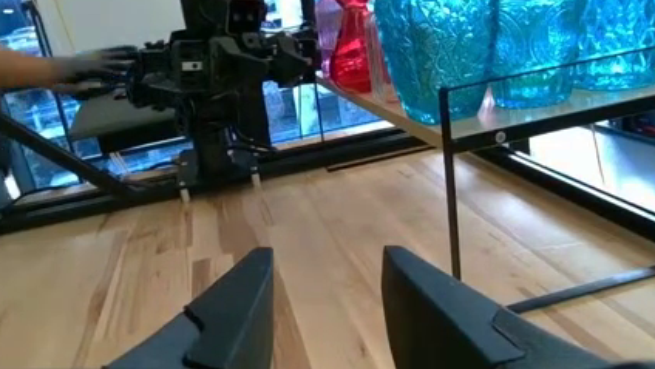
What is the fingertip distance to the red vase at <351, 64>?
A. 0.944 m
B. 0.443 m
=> B.
